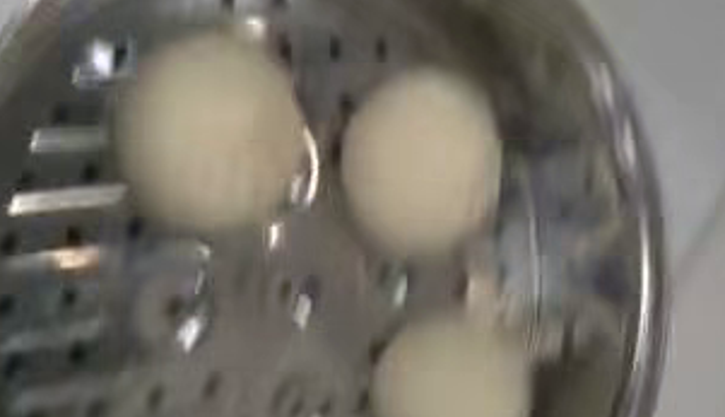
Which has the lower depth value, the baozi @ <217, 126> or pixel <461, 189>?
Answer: The baozi @ <217, 126>
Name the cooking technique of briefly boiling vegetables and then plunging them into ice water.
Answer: Blanching
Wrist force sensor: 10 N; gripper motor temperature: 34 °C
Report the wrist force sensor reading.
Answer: 10 N
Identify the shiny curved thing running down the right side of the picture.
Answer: Rim of a metal container
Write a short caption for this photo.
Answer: Three pale round items on perforated metal
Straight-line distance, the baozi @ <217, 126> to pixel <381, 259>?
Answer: 0.109 m
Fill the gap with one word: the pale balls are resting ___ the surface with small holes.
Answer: On
